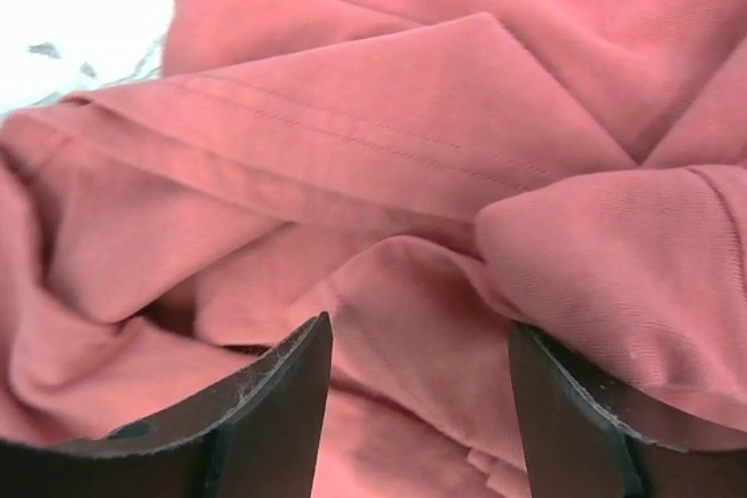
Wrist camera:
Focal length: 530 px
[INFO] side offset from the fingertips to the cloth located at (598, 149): 48 mm right
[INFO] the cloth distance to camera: 138 mm
